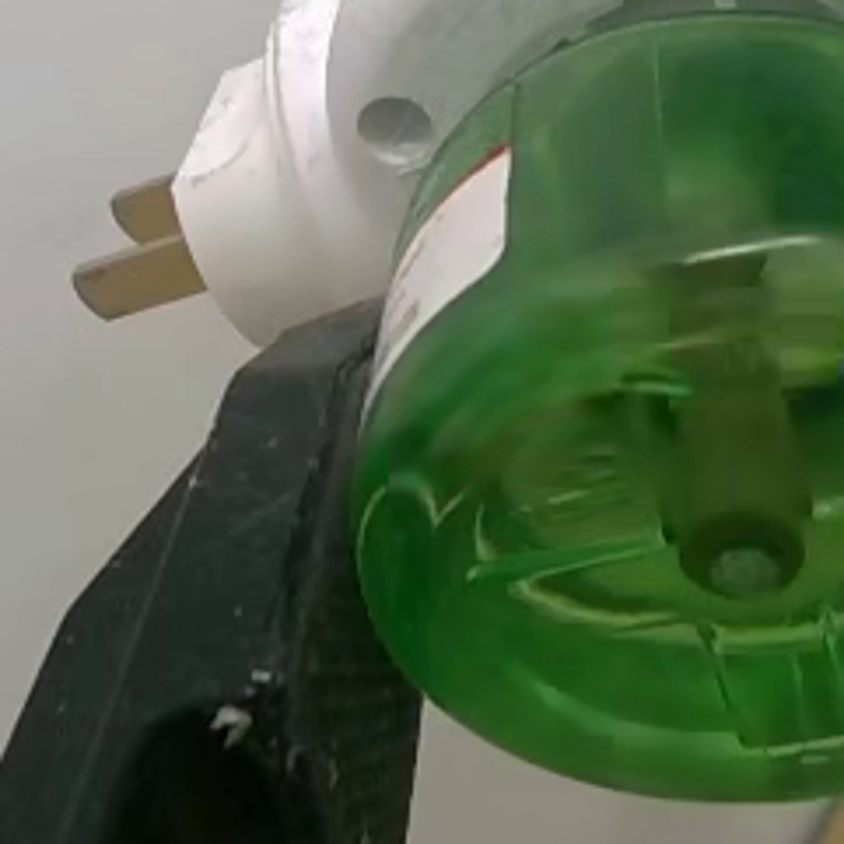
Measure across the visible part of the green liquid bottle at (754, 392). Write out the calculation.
Physical size: about 4.6 cm
Endpoints: (754, 15), (754, 796)
Size in pixels = 796 - 15 = 781 px
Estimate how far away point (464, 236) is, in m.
0.075
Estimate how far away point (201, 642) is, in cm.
6.3
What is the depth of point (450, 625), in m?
0.074
